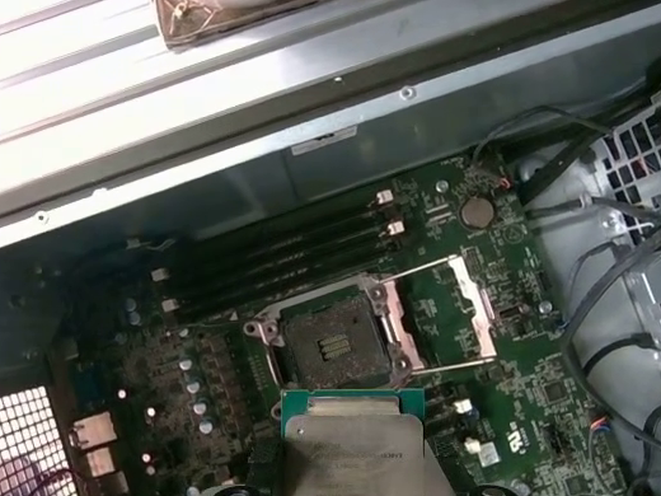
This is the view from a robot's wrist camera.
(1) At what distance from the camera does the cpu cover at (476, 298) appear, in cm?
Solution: 32.1
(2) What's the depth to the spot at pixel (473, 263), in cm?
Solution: 32.4
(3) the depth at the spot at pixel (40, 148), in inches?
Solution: 14.2
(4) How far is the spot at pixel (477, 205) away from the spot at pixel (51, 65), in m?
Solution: 0.321
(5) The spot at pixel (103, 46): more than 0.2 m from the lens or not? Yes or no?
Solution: yes
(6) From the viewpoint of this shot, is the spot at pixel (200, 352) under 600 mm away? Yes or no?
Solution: yes
